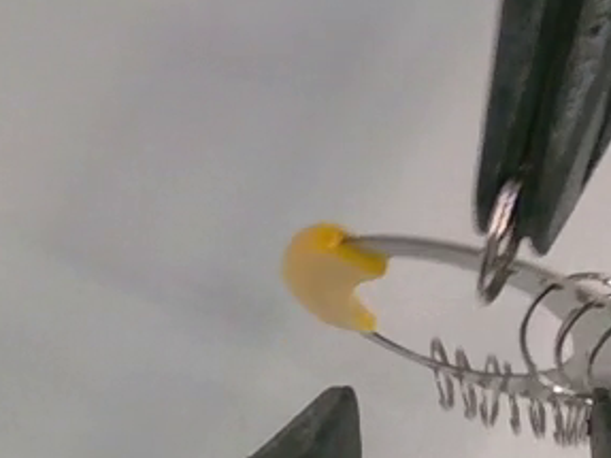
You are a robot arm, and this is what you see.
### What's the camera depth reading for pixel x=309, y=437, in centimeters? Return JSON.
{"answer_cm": 12.0}

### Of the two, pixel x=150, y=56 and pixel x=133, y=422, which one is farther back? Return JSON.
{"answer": "pixel x=150, y=56"}

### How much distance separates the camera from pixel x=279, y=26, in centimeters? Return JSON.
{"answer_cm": 43.7}

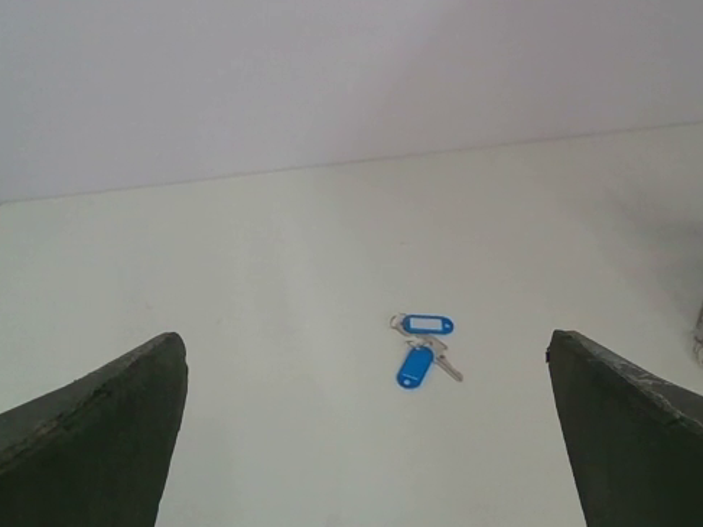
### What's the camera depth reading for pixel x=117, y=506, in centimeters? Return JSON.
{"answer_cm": 11.0}

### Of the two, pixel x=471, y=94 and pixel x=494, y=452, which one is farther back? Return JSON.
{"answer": "pixel x=471, y=94"}

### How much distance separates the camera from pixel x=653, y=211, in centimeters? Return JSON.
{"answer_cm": 73.0}

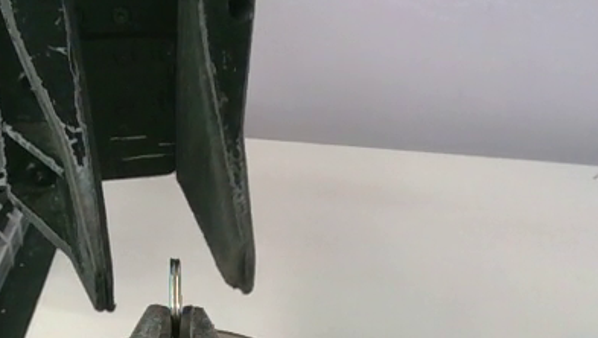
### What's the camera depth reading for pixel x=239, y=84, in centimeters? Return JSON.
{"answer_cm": 19.0}

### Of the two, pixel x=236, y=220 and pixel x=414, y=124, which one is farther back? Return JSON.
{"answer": "pixel x=414, y=124"}

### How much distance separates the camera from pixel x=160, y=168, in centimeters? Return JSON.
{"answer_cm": 23.0}

